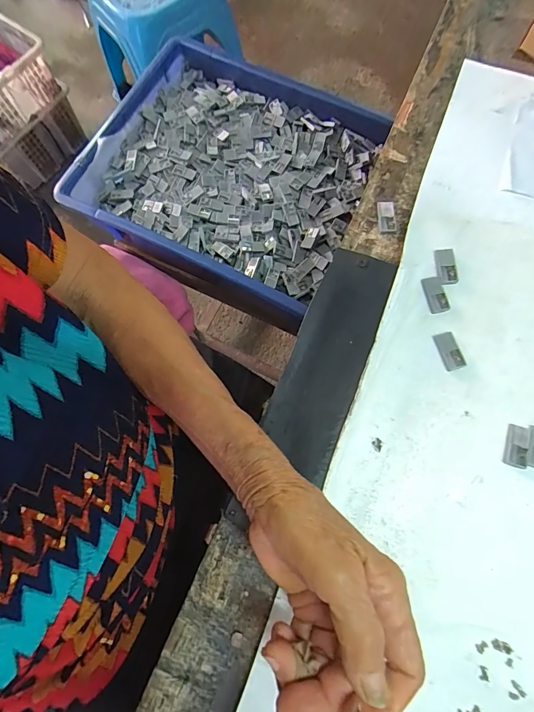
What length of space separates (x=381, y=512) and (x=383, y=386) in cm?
8.4

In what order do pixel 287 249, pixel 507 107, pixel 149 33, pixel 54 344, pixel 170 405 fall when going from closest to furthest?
pixel 54 344 < pixel 170 405 < pixel 507 107 < pixel 287 249 < pixel 149 33

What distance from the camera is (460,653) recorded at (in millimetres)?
233

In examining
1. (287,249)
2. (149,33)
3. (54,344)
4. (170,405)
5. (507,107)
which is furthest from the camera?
(149,33)

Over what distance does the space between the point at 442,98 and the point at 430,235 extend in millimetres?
135

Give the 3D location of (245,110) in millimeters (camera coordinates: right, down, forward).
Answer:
(-28, -328, 514)

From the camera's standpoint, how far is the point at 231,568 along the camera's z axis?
251mm

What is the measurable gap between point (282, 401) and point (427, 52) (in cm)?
34.7

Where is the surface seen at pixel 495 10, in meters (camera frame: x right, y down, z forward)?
(0.209, -0.316, 0.353)

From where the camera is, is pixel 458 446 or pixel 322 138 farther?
pixel 322 138

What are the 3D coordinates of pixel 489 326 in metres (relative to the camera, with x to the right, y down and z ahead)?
(0.165, -0.022, 0.287)

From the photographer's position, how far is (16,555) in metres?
0.200

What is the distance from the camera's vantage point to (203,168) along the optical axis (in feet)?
1.612

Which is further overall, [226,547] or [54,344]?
[226,547]

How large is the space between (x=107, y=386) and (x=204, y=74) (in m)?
0.530

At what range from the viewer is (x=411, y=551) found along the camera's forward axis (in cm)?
25.0

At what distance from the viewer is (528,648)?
23.4 centimetres

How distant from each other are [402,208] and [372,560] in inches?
10.35

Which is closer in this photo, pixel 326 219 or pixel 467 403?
pixel 467 403

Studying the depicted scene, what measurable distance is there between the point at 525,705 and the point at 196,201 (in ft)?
1.697

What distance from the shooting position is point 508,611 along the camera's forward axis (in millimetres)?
239

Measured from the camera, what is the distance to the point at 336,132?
0.498 m

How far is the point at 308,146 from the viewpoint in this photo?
1.592 ft
